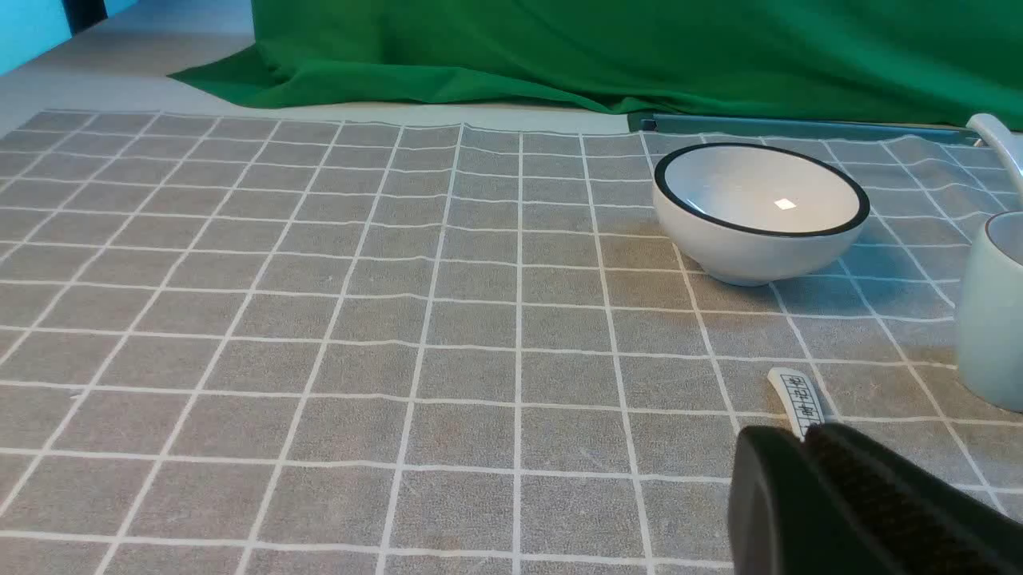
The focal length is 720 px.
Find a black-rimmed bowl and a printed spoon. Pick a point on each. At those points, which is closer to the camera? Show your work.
Black-rimmed bowl: at (759, 210), depth ≈ 43.9 cm
Printed spoon: at (798, 395), depth ≈ 32.9 cm
Depths: 32.9 < 43.9
Answer: printed spoon
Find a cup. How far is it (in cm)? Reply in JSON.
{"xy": [994, 319], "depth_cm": 31.7}
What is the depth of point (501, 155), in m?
0.560
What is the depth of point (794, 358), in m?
0.367
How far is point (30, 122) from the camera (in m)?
0.584
